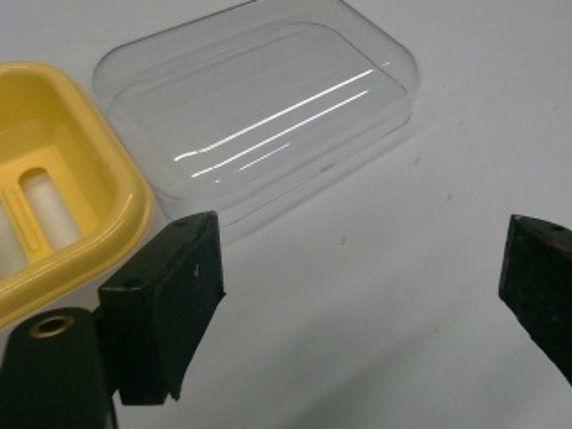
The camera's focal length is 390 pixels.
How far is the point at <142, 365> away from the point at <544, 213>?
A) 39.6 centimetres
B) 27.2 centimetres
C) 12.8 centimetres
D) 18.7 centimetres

B

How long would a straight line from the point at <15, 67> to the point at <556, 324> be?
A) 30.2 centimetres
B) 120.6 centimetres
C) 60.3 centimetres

A

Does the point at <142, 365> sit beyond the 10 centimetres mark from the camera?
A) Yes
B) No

B

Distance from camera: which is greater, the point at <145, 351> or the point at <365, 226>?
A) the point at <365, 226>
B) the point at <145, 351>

A

